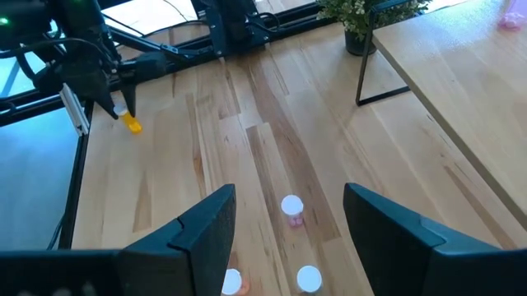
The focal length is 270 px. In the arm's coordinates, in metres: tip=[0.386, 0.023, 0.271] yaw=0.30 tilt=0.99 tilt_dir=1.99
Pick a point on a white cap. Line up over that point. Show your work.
White cap: pixel (308, 275)
Where the gripper would land: (315, 282)
Error right in the picture ≈ -0.007 m
Error up in the picture ≈ 0.006 m
Picture right, in the arm's axes = (cos(yaw), sin(yaw)) = (cos(0.30), sin(0.30)) = (0.955, 0.296)
Picture up, in the arm's axes = (-sin(yaw), cos(yaw)) = (-0.296, 0.955)
Move = error right * picture right + error up * picture up = -0.007 * (0.955, 0.296) + 0.006 * (-0.296, 0.955) = (-0.008, 0.004) m
Target = tip + move = (0.386, 0.023) + (-0.008, 0.004) = (0.378, 0.027) m
Distance to move = sqrt((-0.008)^2 + 0.004^2) = 0.009 m
Lined up before moving (within 0.02 m)? 0.009 < 0.02, so yes
